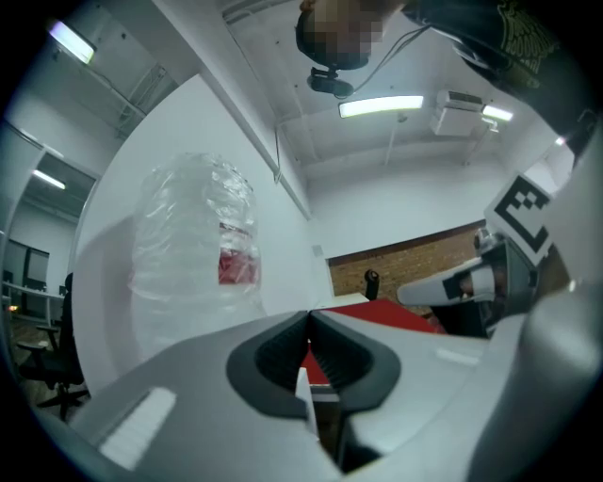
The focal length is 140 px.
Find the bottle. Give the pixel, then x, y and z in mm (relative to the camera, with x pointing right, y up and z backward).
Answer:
(194,246), at (-154, -8, -171)

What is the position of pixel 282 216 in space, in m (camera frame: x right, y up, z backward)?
(-0.193, 0.221, -1.238)

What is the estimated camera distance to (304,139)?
6.005ft

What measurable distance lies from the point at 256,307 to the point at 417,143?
10.758 ft

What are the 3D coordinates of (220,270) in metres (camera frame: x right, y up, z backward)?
(-0.121, -0.044, -0.188)

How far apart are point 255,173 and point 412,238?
236.4 cm

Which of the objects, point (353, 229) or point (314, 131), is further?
point (353, 229)

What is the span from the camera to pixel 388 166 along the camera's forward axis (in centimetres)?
229.9

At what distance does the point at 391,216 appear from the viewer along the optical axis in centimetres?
210.7

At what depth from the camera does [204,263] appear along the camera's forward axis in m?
0.17

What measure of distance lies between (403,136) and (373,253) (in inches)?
82.98

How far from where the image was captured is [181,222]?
168mm

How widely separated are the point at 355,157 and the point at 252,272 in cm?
266.7

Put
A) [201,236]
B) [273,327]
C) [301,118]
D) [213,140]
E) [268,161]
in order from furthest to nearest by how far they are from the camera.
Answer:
[301,118], [268,161], [213,140], [201,236], [273,327]

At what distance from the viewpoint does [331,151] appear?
2083mm

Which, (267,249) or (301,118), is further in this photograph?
(301,118)

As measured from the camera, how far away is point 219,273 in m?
0.18

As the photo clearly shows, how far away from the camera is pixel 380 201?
7.209 feet
